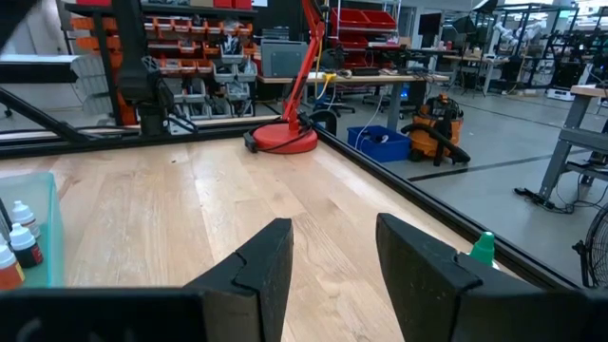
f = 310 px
<question>Is my end effector aligned on the green cap @ 484,242 inside 0.05 metres?</question>
<answer>Nope.</answer>
<question>I'm teleoperating. How do I nudge the gripper in its own frame to get to the white cap @ 22,237? In metres, please. Roughly is fine. Answer in a sentence.</question>
<answer>To touch the white cap @ 22,237, the robot must shift its gripper 0.29 metres left, 0.11 metres down and 0.16 metres forward.</answer>
<question>Distance the end effector must still advance to draw even with the green cap @ 484,242? In metres, please. Roughly is fine. Answer in a sentence.</question>
<answer>The approach depth from the fingertips to the green cap @ 484,242 is about 0.07 metres.</answer>
